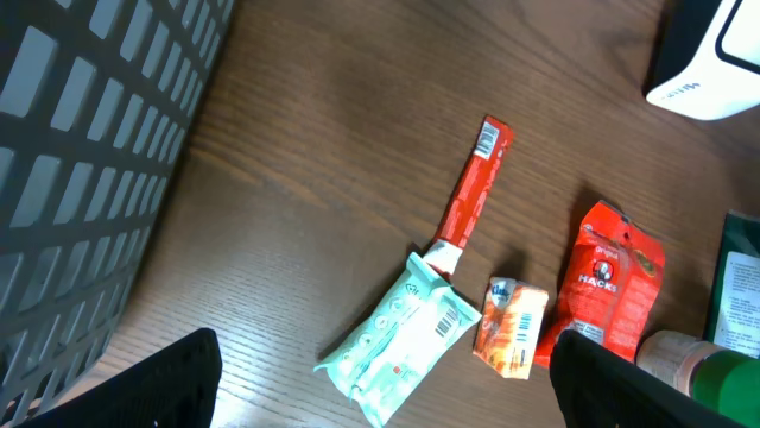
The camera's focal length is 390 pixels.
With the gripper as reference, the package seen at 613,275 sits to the right.
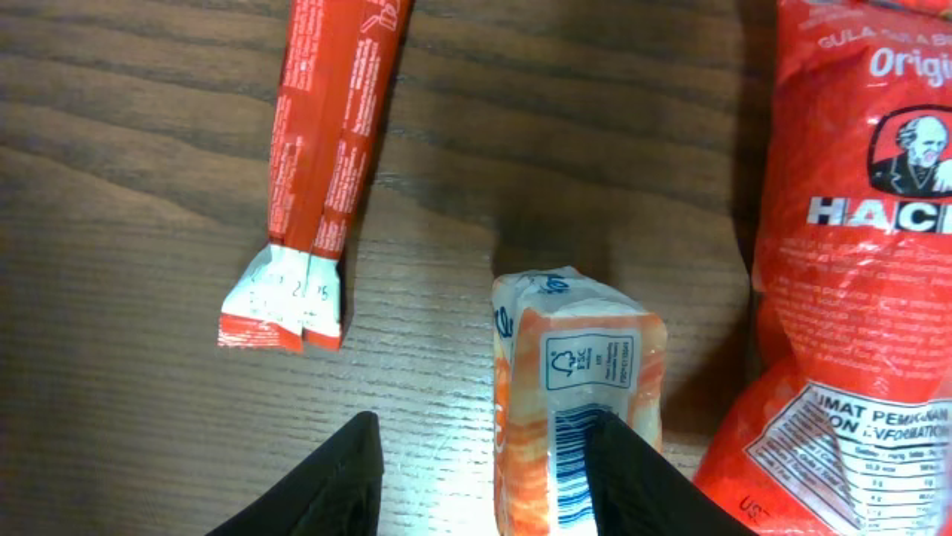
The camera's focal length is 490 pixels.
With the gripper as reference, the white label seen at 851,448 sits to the right.
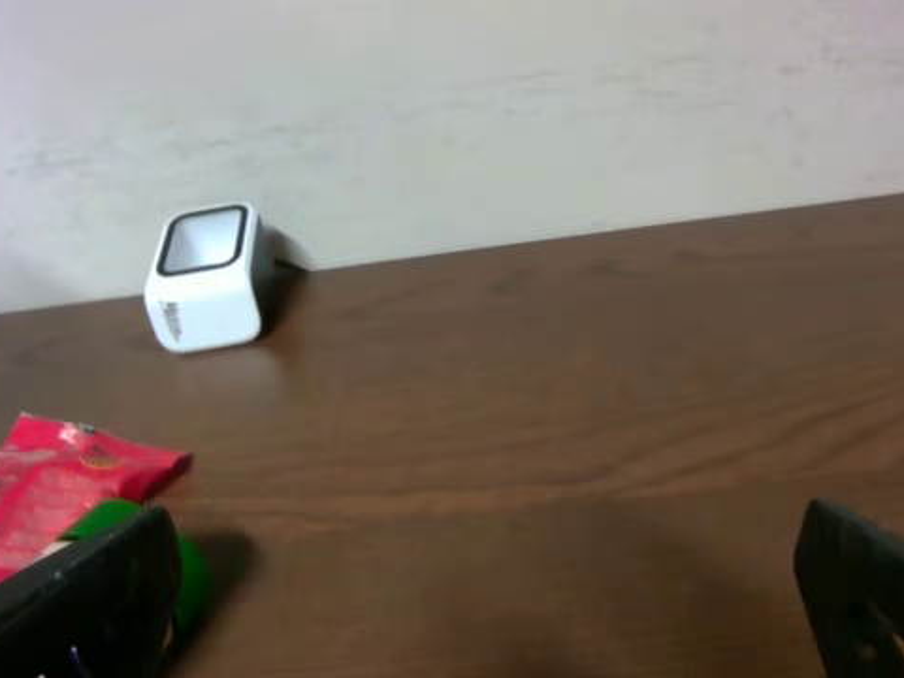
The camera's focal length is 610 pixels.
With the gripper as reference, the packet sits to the left.
